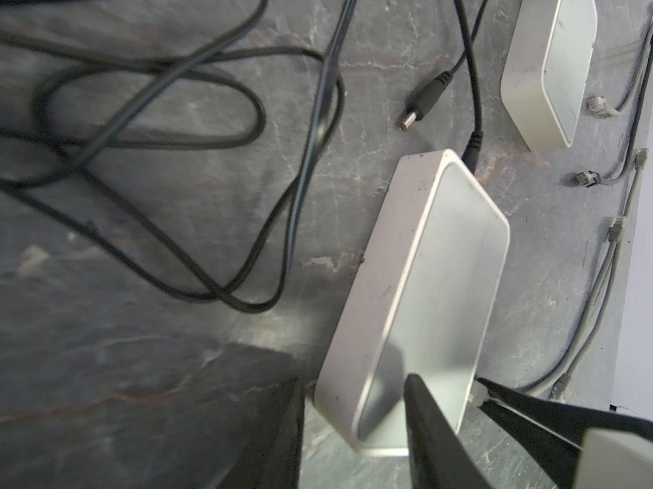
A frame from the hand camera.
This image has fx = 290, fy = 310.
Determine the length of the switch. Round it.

~10 centimeters

